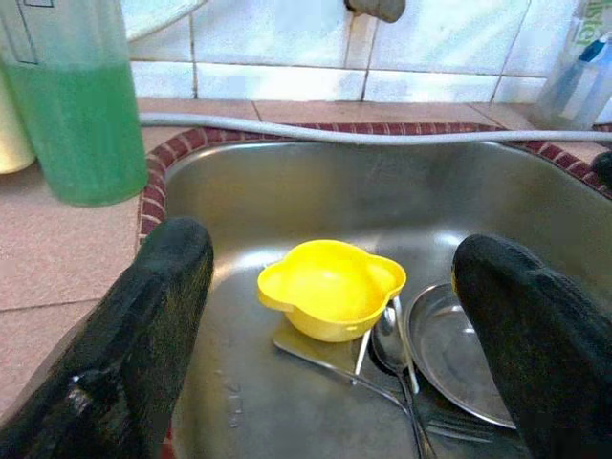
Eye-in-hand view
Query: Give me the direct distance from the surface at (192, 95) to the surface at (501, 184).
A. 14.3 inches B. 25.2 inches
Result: A
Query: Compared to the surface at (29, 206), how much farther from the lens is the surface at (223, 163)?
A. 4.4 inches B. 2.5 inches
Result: A
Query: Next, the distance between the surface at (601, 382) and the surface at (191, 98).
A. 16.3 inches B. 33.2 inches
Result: A
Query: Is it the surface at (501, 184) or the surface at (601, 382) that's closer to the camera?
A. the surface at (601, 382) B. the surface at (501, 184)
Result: A
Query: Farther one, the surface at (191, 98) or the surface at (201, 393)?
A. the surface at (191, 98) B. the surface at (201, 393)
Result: A
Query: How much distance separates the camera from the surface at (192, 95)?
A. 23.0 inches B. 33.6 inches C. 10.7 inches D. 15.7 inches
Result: D
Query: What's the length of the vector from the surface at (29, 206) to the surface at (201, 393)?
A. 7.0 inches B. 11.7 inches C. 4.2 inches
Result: A
